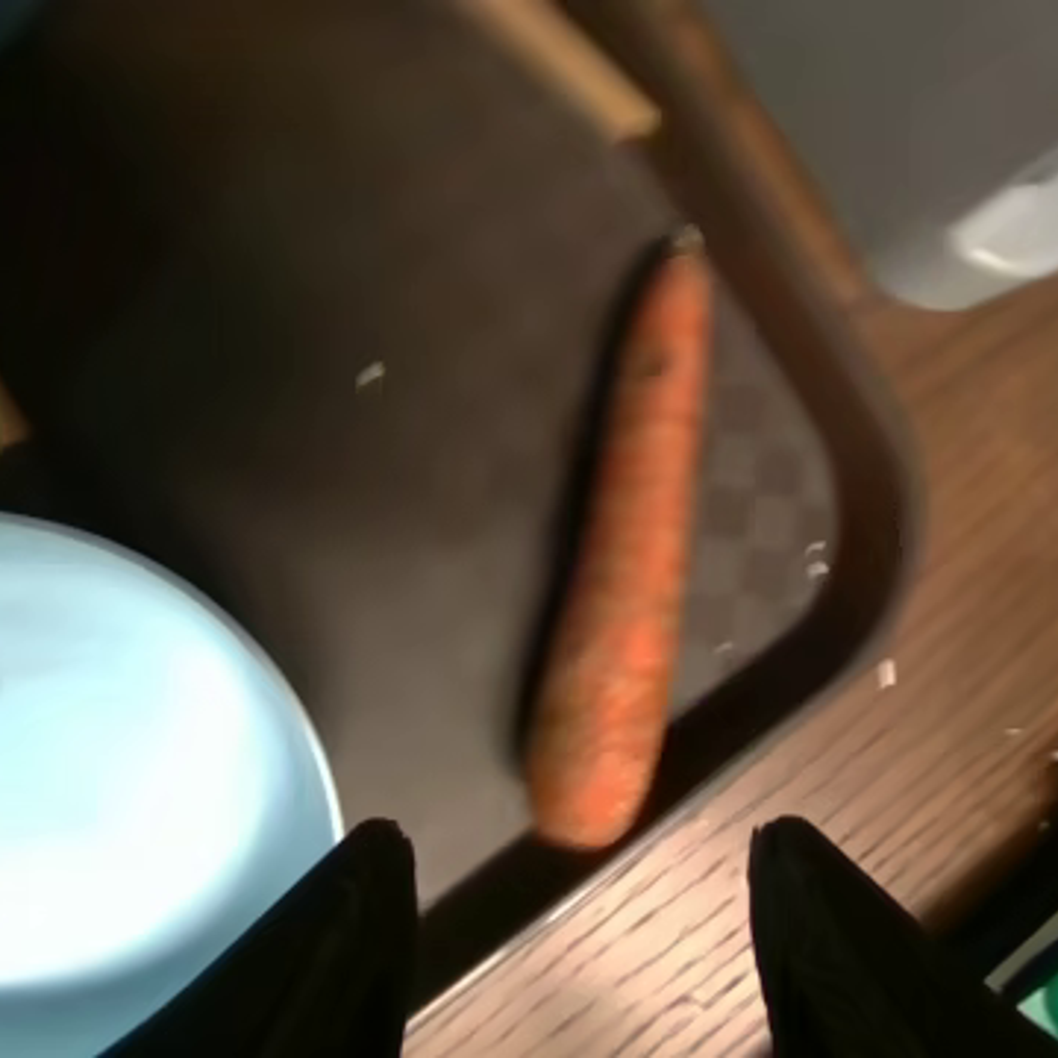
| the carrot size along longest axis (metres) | 0.13 |
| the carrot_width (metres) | 0.02 |
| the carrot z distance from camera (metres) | 0.19 |
